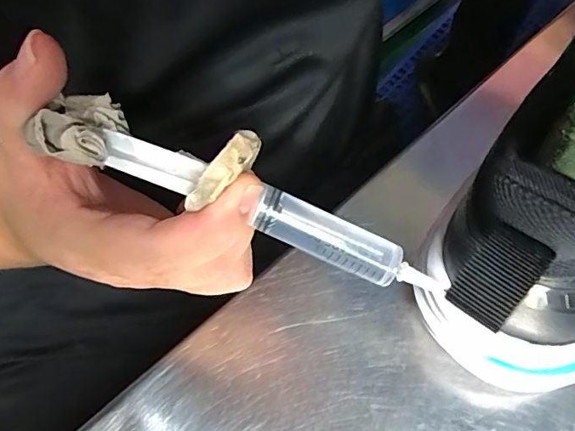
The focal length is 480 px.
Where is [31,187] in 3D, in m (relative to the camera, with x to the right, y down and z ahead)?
(-0.095, -0.010, 0.177)

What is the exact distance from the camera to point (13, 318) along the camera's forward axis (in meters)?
0.407

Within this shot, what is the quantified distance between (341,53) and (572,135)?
0.593 feet

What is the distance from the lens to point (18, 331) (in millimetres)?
398

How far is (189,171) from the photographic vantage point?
0.565ft

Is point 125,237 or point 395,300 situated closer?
point 125,237

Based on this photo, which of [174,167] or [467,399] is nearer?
[174,167]

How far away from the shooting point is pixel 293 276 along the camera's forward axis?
242 millimetres

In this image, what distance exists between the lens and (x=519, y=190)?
0.118 meters

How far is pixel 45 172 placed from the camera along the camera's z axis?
0.179 meters

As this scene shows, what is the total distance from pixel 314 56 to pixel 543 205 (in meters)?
0.191

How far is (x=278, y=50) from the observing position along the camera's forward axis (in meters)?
0.268

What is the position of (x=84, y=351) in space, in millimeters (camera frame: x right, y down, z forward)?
(-165, 111, 390)

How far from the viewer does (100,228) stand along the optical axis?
16.4 cm

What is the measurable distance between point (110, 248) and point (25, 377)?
28.6cm

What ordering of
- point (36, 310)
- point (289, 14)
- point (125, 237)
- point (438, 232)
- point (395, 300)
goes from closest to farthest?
point (125, 237), point (438, 232), point (395, 300), point (289, 14), point (36, 310)

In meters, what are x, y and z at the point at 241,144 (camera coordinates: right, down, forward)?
(-0.015, -0.023, 0.153)

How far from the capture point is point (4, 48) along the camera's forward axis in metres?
0.219

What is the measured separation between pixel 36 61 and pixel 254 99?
0.463 ft

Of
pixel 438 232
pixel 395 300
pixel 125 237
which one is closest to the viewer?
pixel 125 237

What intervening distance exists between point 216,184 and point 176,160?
0.098ft

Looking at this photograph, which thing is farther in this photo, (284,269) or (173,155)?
(284,269)

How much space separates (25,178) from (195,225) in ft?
0.240
